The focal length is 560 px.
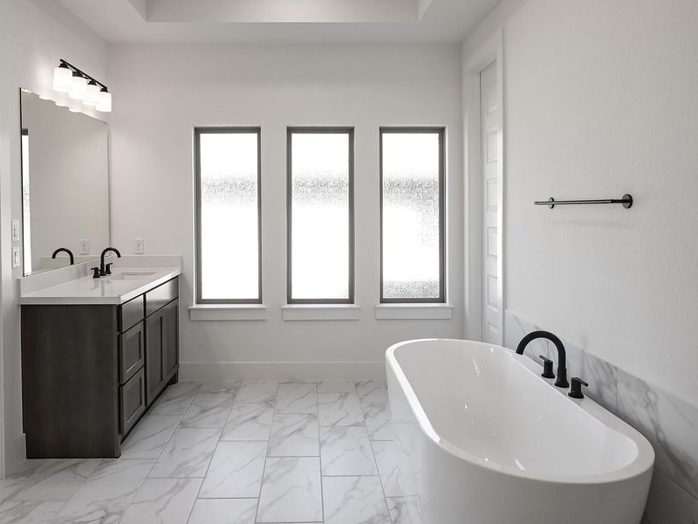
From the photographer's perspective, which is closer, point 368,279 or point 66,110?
point 66,110

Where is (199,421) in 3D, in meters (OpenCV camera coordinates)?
(-0.95, 1.00, 3.50)

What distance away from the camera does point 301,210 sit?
14.6 feet

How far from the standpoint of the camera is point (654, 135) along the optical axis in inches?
80.3

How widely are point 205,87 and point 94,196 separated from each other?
46.2 inches

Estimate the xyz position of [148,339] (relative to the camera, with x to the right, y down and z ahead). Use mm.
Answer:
(-1251, 482, 3447)

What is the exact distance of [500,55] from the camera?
349 cm

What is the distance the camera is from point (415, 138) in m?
4.48

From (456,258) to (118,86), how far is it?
9.52 feet

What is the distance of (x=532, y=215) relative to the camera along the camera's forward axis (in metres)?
3.10

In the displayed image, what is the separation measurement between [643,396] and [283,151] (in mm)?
3015

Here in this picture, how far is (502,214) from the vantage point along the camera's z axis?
3520mm

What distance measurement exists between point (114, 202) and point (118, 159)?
1.07ft

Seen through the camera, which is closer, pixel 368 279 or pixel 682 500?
pixel 682 500

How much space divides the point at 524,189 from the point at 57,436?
2859mm

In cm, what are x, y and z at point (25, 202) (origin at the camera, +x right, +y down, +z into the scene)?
(-172, -32, 289)

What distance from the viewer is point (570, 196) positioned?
8.78ft

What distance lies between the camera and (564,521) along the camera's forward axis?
160 centimetres

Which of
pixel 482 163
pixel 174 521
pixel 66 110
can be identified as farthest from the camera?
pixel 482 163

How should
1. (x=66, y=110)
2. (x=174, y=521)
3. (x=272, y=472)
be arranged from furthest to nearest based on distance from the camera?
1. (x=66, y=110)
2. (x=272, y=472)
3. (x=174, y=521)

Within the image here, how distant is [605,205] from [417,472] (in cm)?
130

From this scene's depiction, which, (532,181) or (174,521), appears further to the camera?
(532,181)

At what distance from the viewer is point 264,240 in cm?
434
